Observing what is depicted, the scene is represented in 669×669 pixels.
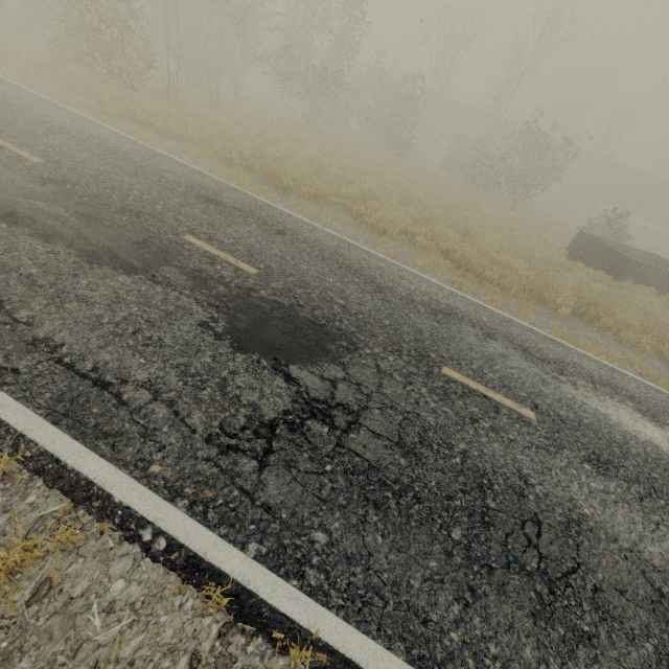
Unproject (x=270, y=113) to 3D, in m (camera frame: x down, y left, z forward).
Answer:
(-13.99, 4.07, 21.17)

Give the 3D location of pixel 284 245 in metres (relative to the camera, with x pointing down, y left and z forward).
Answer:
(-1.88, 1.04, 7.02)

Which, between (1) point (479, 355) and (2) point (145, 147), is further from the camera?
(2) point (145, 147)

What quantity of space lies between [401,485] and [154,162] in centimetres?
945

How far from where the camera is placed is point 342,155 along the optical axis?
17.5 m

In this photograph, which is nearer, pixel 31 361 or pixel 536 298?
pixel 31 361

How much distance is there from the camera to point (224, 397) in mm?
3666

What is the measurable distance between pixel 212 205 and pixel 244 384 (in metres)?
5.28

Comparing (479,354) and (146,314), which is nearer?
(146,314)

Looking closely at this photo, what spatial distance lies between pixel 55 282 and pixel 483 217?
18.4m

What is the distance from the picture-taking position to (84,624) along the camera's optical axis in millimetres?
2211

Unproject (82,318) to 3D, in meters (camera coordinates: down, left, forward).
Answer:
(-0.19, 2.96, 3.92)

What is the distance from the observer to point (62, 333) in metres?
3.68

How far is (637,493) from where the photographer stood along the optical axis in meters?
4.40

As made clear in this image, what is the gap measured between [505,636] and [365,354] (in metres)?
3.22

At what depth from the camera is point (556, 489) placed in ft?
13.3

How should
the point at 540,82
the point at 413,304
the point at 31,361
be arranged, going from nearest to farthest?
the point at 31,361
the point at 413,304
the point at 540,82

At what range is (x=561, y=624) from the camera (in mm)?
2924

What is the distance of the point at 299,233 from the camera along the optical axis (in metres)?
7.84

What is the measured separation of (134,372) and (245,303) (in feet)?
6.09

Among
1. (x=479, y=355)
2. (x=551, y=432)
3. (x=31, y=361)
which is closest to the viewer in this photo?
(x=31, y=361)
